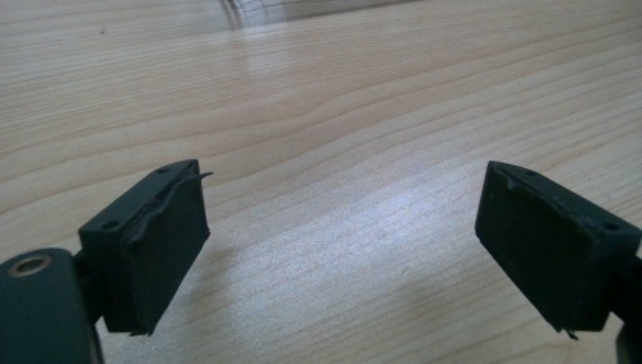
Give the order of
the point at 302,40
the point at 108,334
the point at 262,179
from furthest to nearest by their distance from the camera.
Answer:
1. the point at 302,40
2. the point at 262,179
3. the point at 108,334

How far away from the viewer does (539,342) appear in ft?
0.358

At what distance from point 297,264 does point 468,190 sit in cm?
7.9

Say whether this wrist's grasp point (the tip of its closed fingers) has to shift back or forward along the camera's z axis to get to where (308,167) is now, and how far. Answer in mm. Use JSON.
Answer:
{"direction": "forward", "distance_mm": 26}

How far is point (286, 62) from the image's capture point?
17.0 centimetres

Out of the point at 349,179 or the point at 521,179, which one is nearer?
the point at 521,179

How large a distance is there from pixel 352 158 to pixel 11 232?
126 mm

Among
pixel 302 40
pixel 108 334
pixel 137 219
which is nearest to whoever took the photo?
pixel 137 219

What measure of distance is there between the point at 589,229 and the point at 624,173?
132 mm

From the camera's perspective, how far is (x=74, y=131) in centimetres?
13.6

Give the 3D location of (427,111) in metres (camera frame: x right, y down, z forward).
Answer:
(0.053, -0.035, 0.162)

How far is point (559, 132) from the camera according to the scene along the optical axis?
0.163m

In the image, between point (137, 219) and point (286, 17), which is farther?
point (286, 17)

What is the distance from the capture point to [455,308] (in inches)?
4.43

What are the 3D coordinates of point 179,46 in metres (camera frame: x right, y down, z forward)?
(-0.073, -0.070, 0.169)

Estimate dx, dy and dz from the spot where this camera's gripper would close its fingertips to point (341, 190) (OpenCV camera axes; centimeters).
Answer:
(-0.2, 0.1, 2.2)

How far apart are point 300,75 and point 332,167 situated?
0.057 meters

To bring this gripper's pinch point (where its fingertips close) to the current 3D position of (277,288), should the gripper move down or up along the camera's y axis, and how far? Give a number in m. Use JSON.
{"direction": "down", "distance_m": 0.034}

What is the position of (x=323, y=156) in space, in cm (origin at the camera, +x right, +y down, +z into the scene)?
(0.1, -1.1, 14.1)

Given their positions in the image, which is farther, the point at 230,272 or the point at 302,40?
the point at 302,40

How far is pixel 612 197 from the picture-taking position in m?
0.145

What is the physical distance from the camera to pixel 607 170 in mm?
153

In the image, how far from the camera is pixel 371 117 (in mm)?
156

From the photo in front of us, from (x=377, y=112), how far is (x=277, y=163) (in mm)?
56

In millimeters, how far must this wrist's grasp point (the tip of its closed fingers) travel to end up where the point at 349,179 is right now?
25

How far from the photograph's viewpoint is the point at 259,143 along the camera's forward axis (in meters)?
0.142
